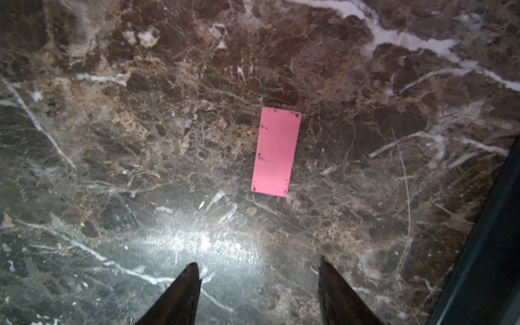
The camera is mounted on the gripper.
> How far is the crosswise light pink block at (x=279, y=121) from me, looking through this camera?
Approx. 13.2 cm
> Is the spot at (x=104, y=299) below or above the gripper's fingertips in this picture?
Below
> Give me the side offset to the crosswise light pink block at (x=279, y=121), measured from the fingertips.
Right: 1.4 cm
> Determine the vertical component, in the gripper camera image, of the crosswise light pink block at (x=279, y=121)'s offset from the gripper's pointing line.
Up: 5.6 cm
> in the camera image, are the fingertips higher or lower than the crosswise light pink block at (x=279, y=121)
Lower
